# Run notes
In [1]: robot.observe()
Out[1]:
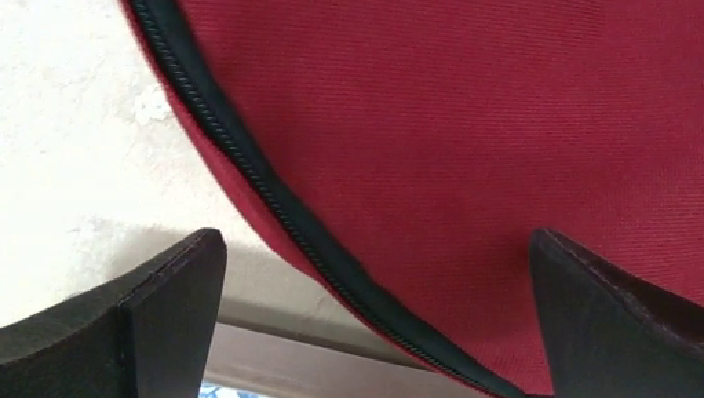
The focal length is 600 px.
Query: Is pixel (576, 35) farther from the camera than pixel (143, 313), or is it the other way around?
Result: Pixel (576, 35).
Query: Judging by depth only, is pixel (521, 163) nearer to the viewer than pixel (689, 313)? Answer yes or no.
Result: No.
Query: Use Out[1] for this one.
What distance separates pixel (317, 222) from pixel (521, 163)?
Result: 2.4 inches.
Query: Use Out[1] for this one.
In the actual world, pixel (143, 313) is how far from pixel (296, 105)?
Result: 2.8 inches.
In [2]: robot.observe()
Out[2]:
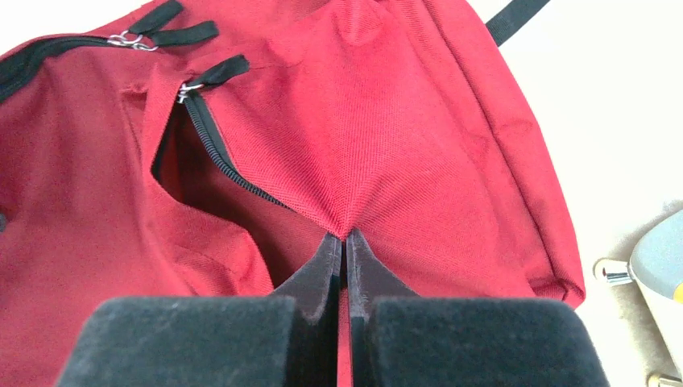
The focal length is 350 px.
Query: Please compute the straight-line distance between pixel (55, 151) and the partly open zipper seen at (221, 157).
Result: 5.7 inches.
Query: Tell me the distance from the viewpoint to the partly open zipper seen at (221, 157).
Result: 6.3 inches.
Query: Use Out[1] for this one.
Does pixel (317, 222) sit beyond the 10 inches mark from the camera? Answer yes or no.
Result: No.
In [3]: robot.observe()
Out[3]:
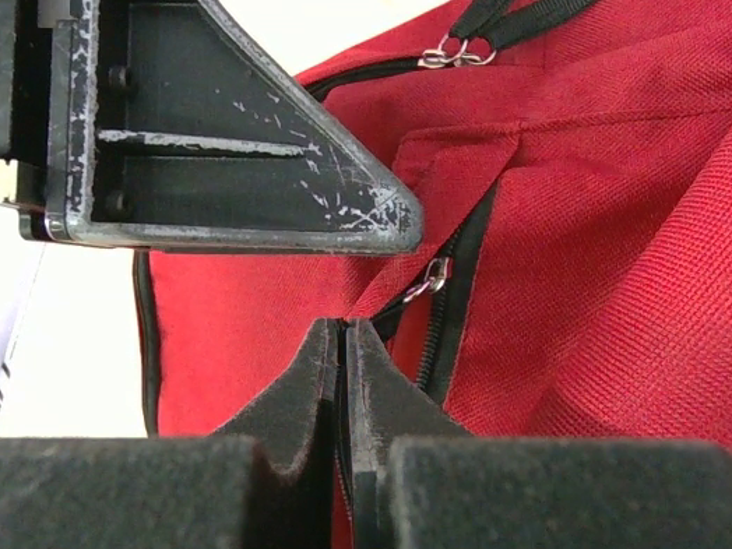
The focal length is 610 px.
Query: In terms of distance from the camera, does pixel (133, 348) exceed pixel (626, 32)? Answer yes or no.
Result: Yes.
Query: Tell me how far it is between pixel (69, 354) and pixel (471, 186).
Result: 19.3 inches.
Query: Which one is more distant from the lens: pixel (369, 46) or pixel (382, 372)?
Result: Pixel (369, 46).
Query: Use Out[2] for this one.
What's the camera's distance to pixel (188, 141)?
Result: 8.5 inches.
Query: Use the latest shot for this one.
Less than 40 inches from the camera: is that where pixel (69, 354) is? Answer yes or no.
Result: Yes.
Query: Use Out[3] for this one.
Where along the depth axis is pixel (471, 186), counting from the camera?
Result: 7.1 inches.
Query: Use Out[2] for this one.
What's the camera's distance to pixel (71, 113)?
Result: 8.8 inches.
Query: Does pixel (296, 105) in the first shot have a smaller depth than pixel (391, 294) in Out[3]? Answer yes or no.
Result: Yes.
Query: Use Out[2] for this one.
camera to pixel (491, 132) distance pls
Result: 8.7 inches.
